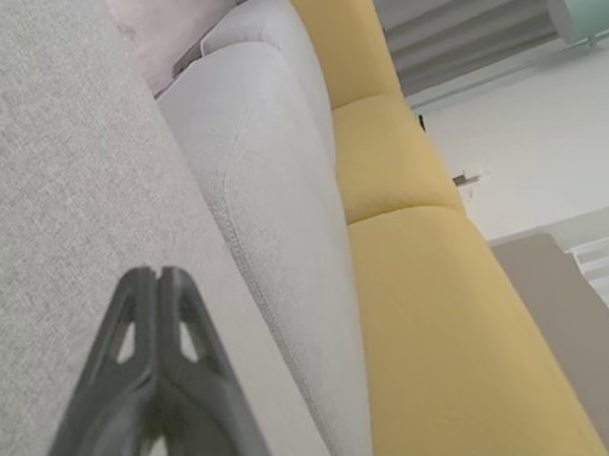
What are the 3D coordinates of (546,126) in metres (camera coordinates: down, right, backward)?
(-0.412, 0.952, -2.708)

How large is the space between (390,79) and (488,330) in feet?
6.105

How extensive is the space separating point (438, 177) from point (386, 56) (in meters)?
1.117

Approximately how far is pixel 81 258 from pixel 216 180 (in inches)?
18.21

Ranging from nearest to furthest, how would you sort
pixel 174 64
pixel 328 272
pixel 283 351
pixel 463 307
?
pixel 283 351 → pixel 328 272 → pixel 463 307 → pixel 174 64

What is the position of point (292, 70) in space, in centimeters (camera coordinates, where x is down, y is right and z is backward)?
(-41.1, -3.6, -159.6)

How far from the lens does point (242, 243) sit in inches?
25.51

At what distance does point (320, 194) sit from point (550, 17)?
2.587 m

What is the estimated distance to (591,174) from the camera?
2230 millimetres

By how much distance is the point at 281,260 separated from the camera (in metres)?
0.725

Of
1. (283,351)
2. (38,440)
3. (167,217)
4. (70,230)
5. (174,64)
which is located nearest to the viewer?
(38,440)

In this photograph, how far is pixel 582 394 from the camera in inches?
56.46

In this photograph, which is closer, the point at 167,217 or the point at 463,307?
the point at 167,217

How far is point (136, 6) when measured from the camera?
161.3 cm

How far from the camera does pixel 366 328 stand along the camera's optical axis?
1338mm

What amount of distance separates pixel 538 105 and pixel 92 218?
9.636 ft

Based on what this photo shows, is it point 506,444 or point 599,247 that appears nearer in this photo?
point 506,444

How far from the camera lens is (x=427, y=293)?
140.0cm

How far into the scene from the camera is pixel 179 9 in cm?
210.1

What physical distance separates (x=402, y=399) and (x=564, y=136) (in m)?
1.776

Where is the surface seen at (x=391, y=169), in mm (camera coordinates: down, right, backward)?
(-186, 264, -2027)

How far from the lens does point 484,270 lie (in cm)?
146.8

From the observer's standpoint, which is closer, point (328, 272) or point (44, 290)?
point (44, 290)
